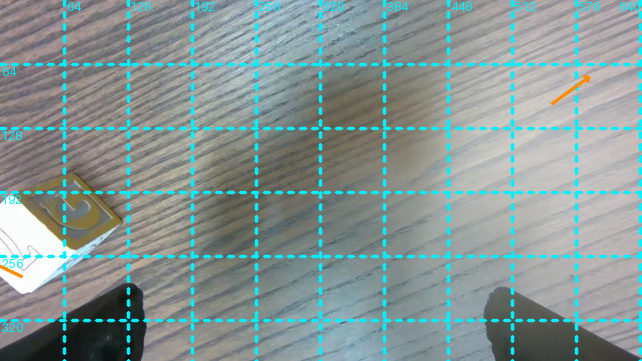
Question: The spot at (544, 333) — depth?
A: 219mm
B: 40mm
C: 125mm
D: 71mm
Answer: D

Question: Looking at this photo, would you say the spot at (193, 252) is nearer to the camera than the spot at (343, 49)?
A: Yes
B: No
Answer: B

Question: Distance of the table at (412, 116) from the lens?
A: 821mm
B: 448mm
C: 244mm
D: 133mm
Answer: D

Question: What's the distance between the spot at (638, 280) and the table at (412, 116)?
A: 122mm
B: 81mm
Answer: A

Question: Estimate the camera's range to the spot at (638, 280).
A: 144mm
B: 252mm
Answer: A

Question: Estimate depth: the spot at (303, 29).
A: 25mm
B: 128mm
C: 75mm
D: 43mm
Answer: B

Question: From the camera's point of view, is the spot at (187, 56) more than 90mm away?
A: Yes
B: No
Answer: A

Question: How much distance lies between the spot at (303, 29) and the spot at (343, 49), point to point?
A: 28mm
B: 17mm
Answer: B

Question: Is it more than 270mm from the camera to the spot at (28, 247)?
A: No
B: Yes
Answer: A

